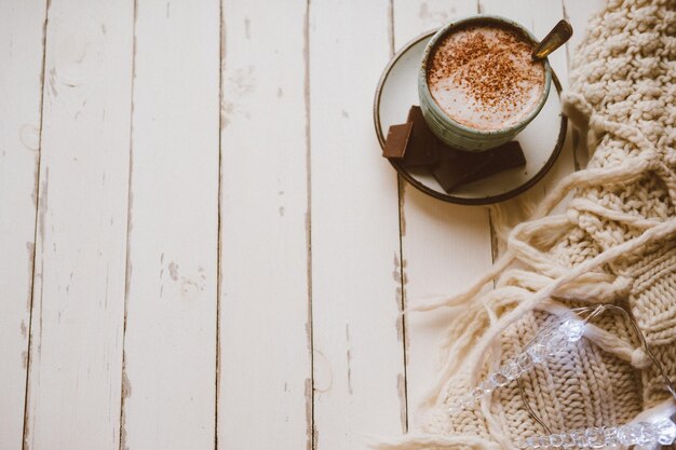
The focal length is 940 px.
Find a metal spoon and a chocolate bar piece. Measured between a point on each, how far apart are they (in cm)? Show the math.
Metal spoon: at (553, 40), depth: about 65.0 cm
Chocolate bar piece: at (475, 164), depth: about 71.6 cm
Offset in the image plane: about 9.2 cm
Depth offset = 71.6 - 65.0 = 6.6 cm
Distance = sqrt(offset in the image plane^2 + depth offset^2) = sqrt(9.2^2 + 6.6^2) = 11.3 cm
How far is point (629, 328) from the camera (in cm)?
69.5
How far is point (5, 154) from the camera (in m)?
0.765
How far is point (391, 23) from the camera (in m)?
0.775
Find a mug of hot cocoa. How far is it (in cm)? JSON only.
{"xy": [482, 82], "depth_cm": 67.6}
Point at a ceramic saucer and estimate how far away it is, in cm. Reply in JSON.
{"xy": [484, 189], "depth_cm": 72.7}
